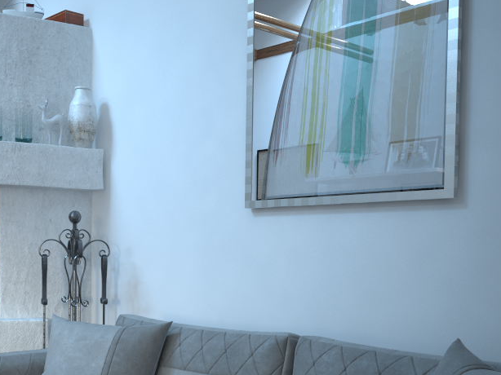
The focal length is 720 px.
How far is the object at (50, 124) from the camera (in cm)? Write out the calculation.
Edge pixels: (45, 99), (61, 145)
Real span ≈ 26.2 cm
Apparent span = √((61 - 45)² + (145 - 99)²) = 49 px
Distance = focal length · real span / apparent span = 720 · 26.2 / 49 = 385.0 cm
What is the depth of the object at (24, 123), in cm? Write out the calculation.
Edge pixels: (24, 108), (23, 142)
Real span ≈ 18.3 cm
Apparent span = √((24 - 23)² + (142 - 108)²) = 34 px
Distance = focal length · real span / apparent span = 720 · 18.3 / 34 = 387.5 cm
